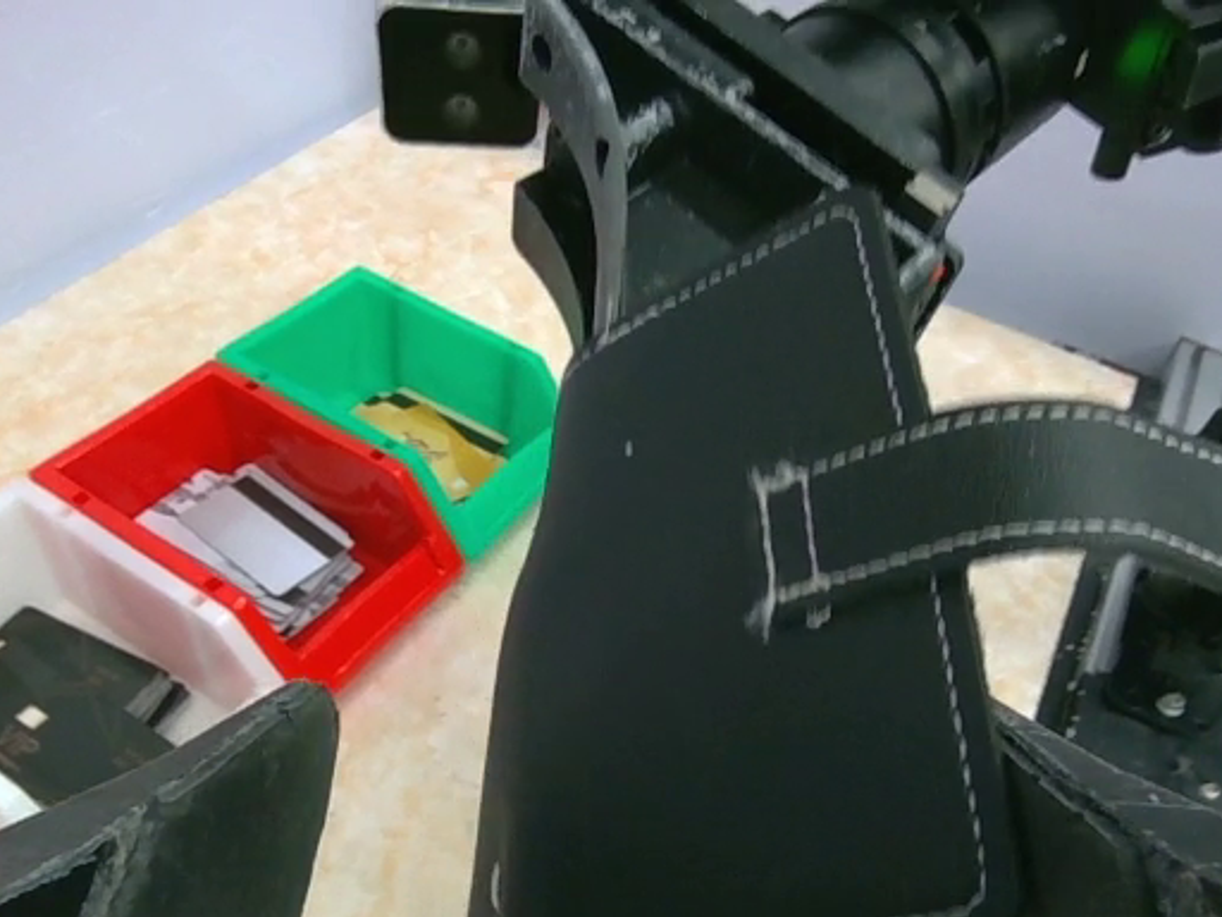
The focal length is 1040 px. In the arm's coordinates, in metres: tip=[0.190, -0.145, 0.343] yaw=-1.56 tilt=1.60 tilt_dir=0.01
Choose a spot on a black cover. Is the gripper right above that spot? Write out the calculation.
Black cover: pixel (745, 813)
Where the gripper would land: (625, 707)
Offset right in the picture ≈ 0.014 m
Offset up in the picture ≈ -0.025 m
Picture right, in the arm's axes = (cos(yaw), sin(yaw)) = (cos(-1.56), sin(-1.56)) = (0.011, -1.000)
Picture up, in the arm's axes = (-sin(yaw), cos(yaw)) = (1.000, 0.011)
Move = offset right · picture right + offset up · picture up = 0.014 · (0.011, -1.000) + (-0.025) · (1.000, 0.011) = (-0.025, -0.014) m
Target = tip + move = (0.190, -0.145) + (-0.025, -0.014) = (0.165, -0.159) m
Length of the move = √((-0.025)² + (-0.014)²) = 0.029 m
Lined up (within 0.02 m)? 0.029 ≥ 0.02, so no
